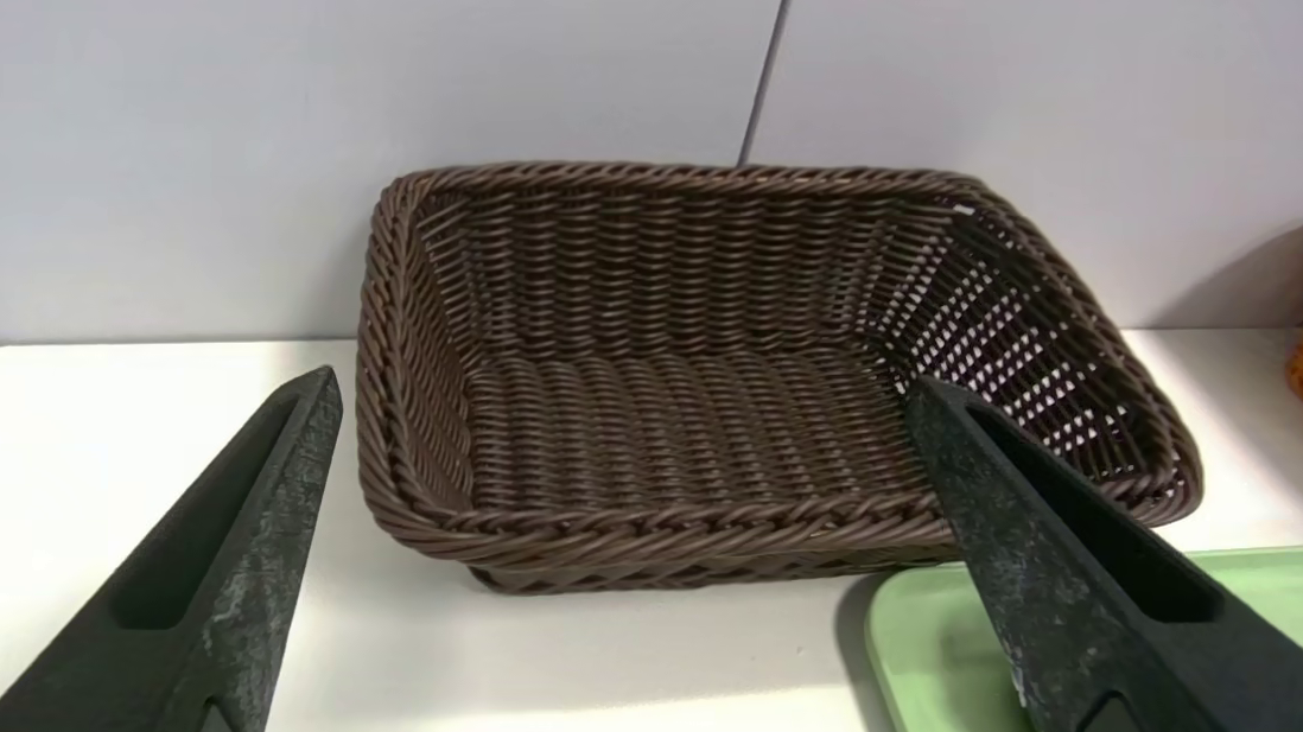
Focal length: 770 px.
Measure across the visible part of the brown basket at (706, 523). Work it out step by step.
Actual size ≈ 29.9 cm
Opposite edges: (357, 385), (1133, 354)
Size in pixels = √((1133 − 357)² + (385 − 354)²) = 777 px
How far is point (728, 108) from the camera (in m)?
0.34
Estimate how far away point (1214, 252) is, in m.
0.43
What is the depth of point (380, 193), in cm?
33.0
